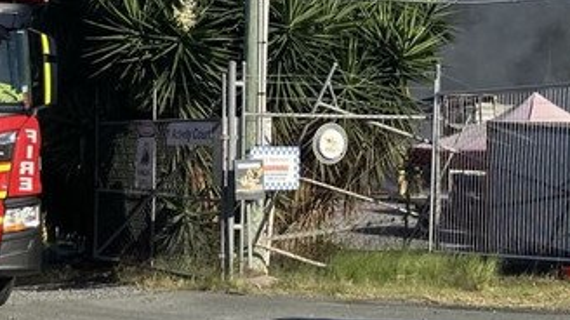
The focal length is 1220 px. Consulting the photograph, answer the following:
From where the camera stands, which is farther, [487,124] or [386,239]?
[386,239]

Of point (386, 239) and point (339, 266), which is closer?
point (339, 266)

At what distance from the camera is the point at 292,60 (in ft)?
49.8

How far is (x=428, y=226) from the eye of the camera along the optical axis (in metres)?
15.1

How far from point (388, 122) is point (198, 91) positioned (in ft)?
8.13

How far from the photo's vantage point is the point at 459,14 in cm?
1797

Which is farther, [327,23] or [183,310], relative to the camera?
[327,23]

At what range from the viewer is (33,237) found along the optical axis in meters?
10.8

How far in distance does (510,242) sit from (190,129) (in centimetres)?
388

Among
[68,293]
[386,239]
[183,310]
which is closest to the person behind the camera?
[183,310]

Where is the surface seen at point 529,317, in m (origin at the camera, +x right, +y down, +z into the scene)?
(1.97, 1.27, 9.88)

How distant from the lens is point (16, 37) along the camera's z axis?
10.9m

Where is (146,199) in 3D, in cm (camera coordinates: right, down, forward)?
(-166, 47, 1469)

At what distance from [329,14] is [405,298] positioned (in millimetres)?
4970

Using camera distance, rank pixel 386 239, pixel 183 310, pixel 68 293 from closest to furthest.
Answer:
pixel 183 310 < pixel 68 293 < pixel 386 239

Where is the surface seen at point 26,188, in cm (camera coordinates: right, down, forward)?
(-227, 25, 1076)

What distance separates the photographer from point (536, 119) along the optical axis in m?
13.9

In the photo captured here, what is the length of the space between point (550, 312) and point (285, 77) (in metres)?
5.82

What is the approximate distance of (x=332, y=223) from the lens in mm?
15110

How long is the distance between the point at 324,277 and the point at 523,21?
1520 inches

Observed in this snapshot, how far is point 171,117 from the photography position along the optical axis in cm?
1502

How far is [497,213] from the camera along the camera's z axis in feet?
46.5

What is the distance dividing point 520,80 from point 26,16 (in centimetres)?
3932
